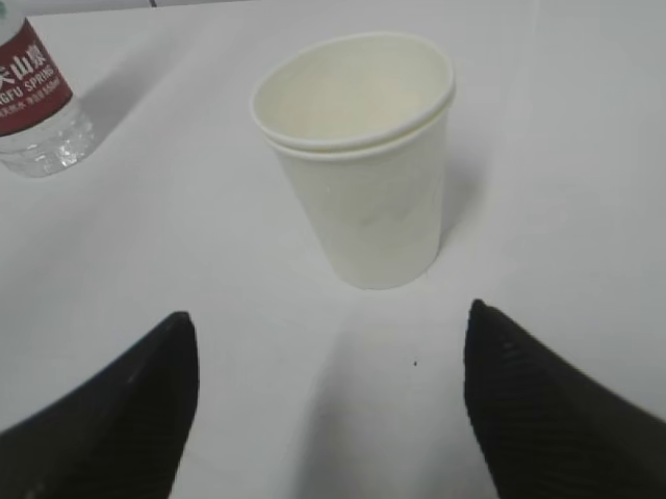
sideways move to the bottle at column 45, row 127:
Left by 7.1 inches
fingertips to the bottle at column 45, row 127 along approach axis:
9.4 inches
